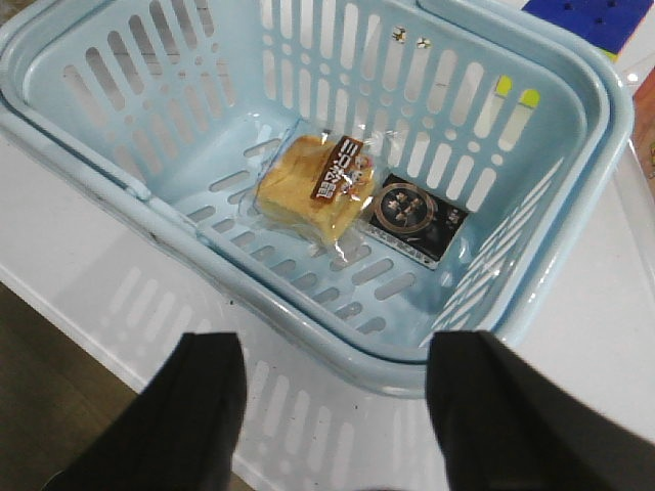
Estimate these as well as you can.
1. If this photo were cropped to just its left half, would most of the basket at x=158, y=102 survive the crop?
Yes.
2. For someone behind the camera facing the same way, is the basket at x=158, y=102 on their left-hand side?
Yes.
